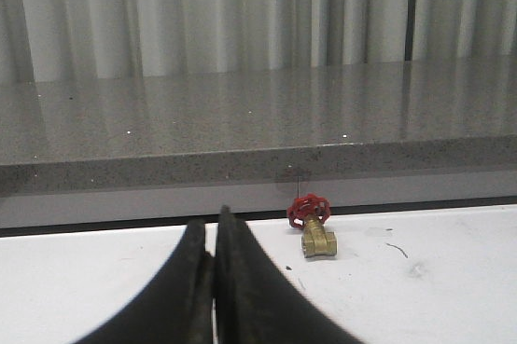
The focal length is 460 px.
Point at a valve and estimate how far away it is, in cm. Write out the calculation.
Pixel: (308, 213)
Edge pixels: (305, 196), (317, 255)
Apparent size = √((317 − 305)² + (255 − 196)²) = 60 px
Real size ≈ 7.1 cm
Distance = focal length × real size ÷ apparent size = 460 × 7.1 ÷ 60 = 54.4 cm
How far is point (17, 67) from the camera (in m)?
1.20
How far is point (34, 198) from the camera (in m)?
0.58
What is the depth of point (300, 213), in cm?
53.9
